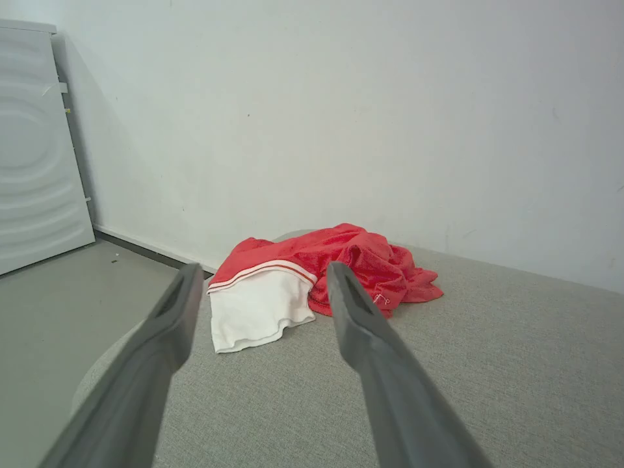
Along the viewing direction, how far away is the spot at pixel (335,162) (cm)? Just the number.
77.2
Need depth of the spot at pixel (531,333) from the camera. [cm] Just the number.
34.8
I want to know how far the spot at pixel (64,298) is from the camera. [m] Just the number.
1.074
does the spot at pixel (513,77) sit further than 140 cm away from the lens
no
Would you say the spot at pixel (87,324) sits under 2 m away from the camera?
yes
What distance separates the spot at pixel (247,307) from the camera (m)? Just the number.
0.378
